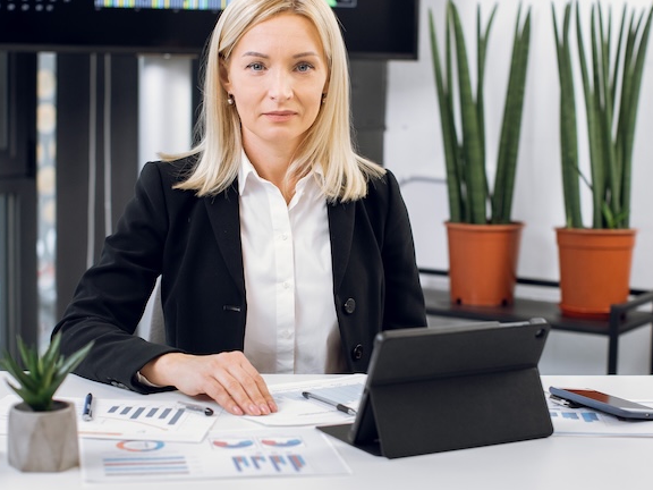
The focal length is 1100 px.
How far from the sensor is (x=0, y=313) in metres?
3.53

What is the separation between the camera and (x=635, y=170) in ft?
11.0

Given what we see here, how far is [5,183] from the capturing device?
11.3 ft

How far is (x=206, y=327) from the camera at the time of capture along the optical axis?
2062 mm

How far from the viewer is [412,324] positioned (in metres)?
2.21

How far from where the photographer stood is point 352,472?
1.37 meters

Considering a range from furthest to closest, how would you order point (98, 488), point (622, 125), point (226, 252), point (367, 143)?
1. point (367, 143)
2. point (622, 125)
3. point (226, 252)
4. point (98, 488)

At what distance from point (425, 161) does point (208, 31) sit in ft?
3.17

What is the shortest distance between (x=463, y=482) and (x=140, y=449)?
422 millimetres

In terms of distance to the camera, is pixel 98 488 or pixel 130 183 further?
pixel 130 183

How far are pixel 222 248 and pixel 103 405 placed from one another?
0.47 metres

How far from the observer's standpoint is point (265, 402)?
165cm

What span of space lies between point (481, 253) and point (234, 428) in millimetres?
1790

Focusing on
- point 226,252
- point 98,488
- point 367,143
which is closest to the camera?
point 98,488

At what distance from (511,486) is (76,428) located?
54 centimetres

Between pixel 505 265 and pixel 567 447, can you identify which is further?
pixel 505 265

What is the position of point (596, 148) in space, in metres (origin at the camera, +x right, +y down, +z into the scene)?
(0.75, -0.27, 3.04)

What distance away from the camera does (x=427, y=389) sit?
148 centimetres

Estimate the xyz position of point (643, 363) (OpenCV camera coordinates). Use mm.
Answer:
(986, 369, 3413)

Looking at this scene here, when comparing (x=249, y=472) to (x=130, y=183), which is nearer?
(x=249, y=472)

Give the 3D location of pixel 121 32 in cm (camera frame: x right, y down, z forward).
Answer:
(-57, -59, 309)

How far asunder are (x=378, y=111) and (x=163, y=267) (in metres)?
1.77

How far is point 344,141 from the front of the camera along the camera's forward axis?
7.20 ft
